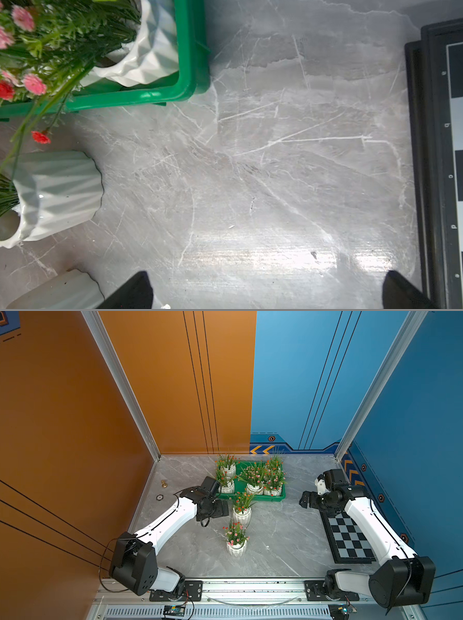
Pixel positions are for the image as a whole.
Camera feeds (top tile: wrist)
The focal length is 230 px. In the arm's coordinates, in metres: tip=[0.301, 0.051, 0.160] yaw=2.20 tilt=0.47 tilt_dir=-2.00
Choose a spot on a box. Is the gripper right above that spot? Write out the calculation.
Box: pixel (188, 19)
Going straight down, the gripper lands at: (303, 196)
Offset right in the picture ≈ -0.089 m
Offset up in the picture ≈ 0.146 m
Picture right, in the arm's axes = (cos(yaw), sin(yaw)) = (cos(2.20), sin(2.20)) = (-0.589, 0.808)
Picture up, in the arm's axes = (-sin(yaw), cos(yaw)) = (-0.808, -0.589)
Move = offset right · picture right + offset up · picture up = -0.089 · (-0.589, 0.808) + 0.146 · (-0.808, -0.589) = (-0.066, -0.158) m
New position = tip + move = (0.301, 0.051) + (-0.066, -0.158) = (0.235, -0.107) m
Length of the move = √((-0.066)² + (-0.158)²) = 0.171 m
Lined up (within 0.02 m)? 0.171 ≥ 0.02, so no
